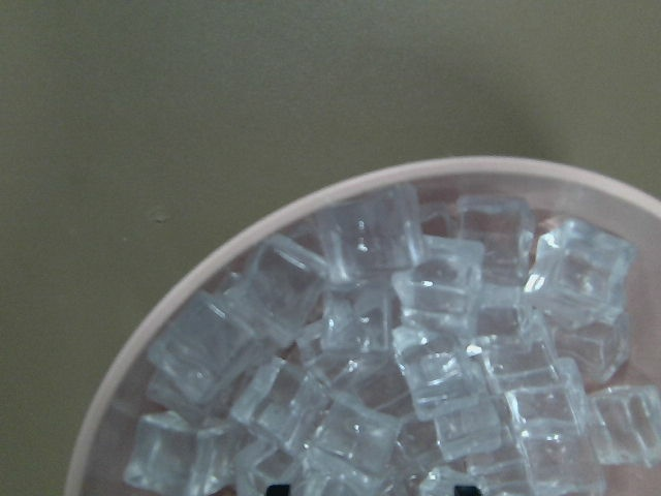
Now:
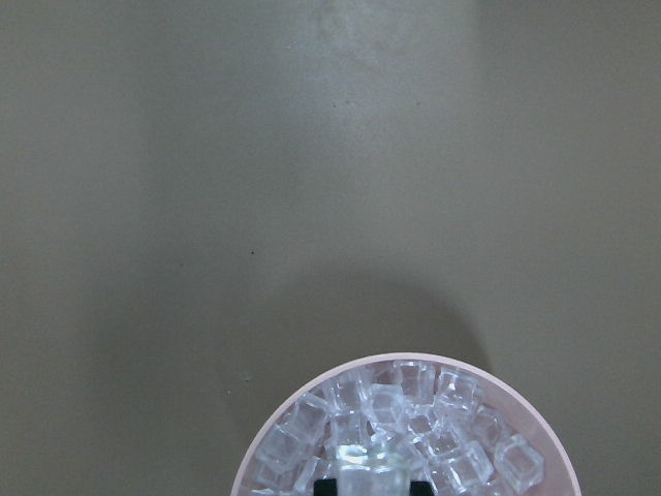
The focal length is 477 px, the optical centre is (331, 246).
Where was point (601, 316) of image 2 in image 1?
out of view
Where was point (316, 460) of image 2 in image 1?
[279, 365]
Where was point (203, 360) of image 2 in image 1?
[80, 165]
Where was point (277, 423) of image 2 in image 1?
[205, 290]
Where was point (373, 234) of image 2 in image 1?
out of view
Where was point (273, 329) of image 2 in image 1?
[217, 124]
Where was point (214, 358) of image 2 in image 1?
[101, 163]
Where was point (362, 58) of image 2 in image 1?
out of view
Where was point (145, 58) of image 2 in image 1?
out of view
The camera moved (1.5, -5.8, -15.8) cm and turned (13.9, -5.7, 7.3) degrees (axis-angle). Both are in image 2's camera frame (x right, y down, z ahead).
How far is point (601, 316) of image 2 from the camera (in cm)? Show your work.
Match in image 1: out of view, so can't triangulate
Depth ≈ 36.5 cm
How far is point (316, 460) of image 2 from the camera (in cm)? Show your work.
Match in image 1: (279, 365)
Lens distortion: small
With the camera's turn undone = (279, 365) rotated by (-13.9, 5.7, -7.3) degrees = (349, 501)
Parallax in y = 501 - 460 = 41 px
Pixels from centre = 501 - 246 = 255 px
Depth = (focal length * move down - pixels from centre * move ahead) / parallax = (477 * (-5.8) - 255 * (-15.8)) / 41 = (-2766.6 - (-4029)) / 41 = 1262.4 / 41 = 30.8 cm
